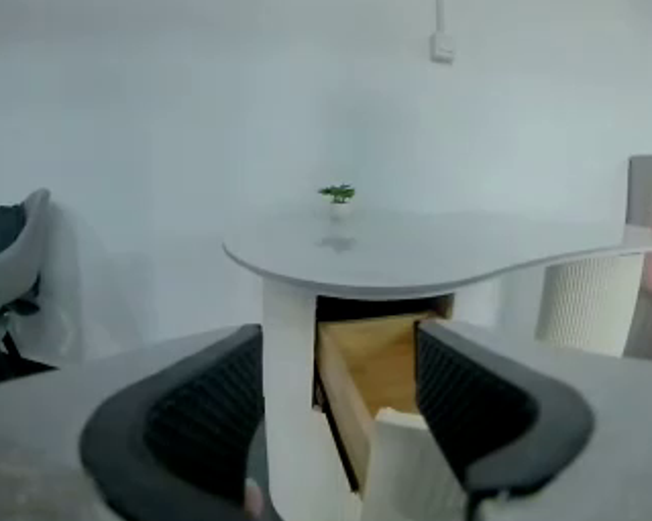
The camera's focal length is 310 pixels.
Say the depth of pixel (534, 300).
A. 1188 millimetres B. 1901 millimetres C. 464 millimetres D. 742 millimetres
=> A
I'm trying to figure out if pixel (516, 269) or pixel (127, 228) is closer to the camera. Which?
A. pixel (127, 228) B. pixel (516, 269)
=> B
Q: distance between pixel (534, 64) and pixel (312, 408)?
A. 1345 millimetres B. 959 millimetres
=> A
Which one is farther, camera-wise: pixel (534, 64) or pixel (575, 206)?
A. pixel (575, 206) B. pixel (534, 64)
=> A
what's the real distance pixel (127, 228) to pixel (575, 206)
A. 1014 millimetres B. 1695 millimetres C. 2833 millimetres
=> B
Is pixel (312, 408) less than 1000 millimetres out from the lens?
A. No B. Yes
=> B
